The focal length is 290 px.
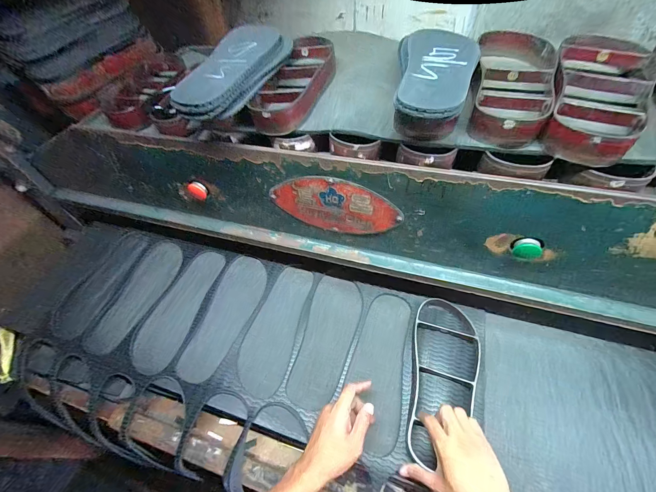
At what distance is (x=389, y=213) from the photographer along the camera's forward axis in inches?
18.83

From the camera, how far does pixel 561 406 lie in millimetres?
480

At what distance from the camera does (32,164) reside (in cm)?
71.7

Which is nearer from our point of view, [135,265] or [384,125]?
[384,125]

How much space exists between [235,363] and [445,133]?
21.40 inches

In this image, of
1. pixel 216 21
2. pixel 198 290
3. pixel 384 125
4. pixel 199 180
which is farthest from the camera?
pixel 216 21

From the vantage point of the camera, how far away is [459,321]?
0.57 metres

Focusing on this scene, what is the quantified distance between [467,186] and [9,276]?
127.7 centimetres

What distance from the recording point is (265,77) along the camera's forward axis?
1.479 feet

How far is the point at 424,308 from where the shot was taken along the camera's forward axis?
1.943 feet

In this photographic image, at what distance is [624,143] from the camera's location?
1.060 ft

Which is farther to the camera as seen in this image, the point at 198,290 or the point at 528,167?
the point at 198,290

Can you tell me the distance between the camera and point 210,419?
1.840ft

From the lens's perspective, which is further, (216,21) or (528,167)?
(216,21)

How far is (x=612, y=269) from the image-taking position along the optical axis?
42.4cm

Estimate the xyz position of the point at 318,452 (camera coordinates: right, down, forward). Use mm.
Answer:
(-14, 298, 416)

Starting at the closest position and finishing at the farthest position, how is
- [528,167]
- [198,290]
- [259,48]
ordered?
1. [528,167]
2. [259,48]
3. [198,290]

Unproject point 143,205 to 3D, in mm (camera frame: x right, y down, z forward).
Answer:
(-438, -97, 685)

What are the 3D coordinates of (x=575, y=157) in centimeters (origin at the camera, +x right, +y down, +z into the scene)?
(30.3, -10.9, 35.3)

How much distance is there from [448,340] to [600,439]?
0.25 meters

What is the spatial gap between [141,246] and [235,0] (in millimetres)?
1273

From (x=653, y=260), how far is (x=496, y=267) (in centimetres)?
18.5

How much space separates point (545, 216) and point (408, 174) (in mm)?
194
